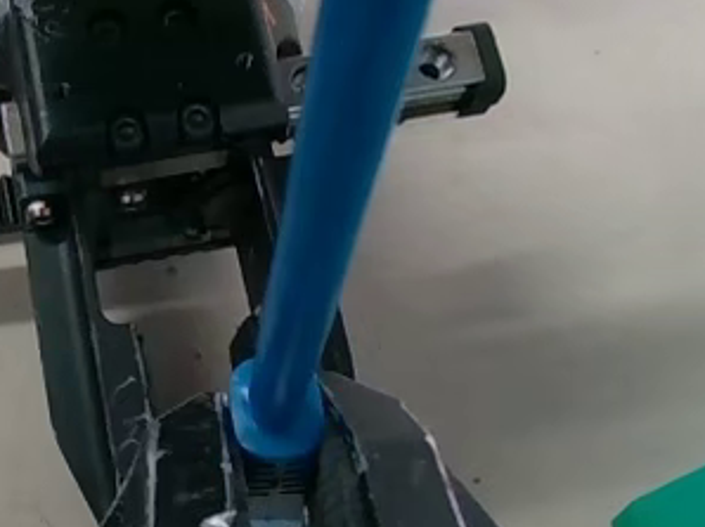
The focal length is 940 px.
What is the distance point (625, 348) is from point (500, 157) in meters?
0.048

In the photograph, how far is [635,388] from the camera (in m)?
0.178

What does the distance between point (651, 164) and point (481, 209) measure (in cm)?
4.2

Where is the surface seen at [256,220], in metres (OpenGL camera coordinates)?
(-0.014, 0.006, -0.133)

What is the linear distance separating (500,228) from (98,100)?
0.099 metres

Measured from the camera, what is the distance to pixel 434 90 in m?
0.157

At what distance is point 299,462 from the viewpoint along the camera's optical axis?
84mm

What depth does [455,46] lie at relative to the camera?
0.161 m

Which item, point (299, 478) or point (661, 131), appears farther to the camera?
point (661, 131)

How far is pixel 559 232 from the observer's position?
196mm

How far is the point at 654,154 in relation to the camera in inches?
8.46

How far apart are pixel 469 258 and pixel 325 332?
0.114 meters

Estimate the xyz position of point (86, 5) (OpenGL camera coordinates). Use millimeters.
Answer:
(-34, 33, -116)

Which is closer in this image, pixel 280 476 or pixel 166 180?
pixel 280 476

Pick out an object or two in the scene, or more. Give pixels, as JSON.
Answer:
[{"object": "blue cable", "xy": [346, 194]}]

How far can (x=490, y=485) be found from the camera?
0.527 ft

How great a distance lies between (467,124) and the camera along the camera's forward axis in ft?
0.683

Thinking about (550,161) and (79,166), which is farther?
(550,161)
